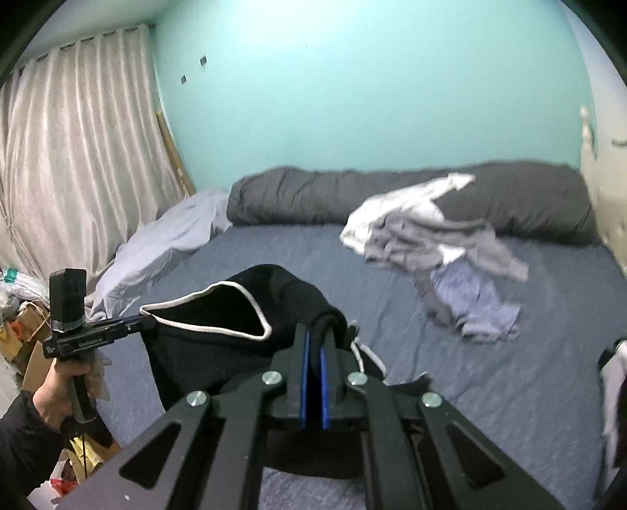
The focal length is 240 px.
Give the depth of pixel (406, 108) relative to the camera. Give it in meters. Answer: 0.881 m
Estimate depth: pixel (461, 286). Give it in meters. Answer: 0.562 m
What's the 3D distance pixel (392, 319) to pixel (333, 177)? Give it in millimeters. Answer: 757 mm
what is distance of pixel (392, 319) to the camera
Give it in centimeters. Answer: 57.3 cm
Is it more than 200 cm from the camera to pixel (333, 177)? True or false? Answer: false
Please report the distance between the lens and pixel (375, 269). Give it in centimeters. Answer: 75.3 cm
